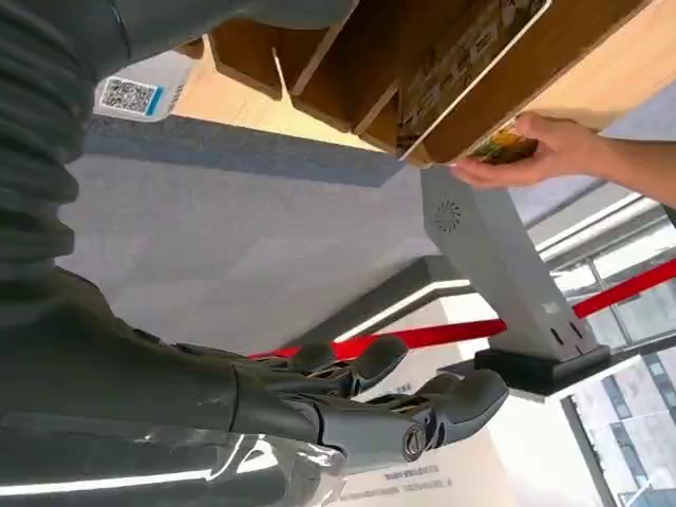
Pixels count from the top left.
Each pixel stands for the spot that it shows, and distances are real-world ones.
spatial distance pixel [569, 124] to pixel [501, 486] ... 10.0 ft
pixel [569, 124] z-depth ... 1.4 ft
farther from camera (pixel [501, 486] vs pixel [194, 252]) ... pixel [501, 486]
